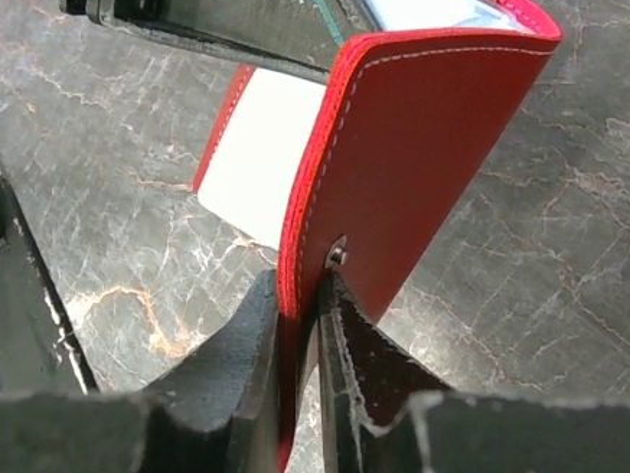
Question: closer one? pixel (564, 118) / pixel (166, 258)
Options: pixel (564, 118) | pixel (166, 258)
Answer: pixel (564, 118)

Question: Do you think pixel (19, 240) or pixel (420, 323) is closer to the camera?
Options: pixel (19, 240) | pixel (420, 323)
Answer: pixel (420, 323)

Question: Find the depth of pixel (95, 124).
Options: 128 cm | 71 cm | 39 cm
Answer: 39 cm

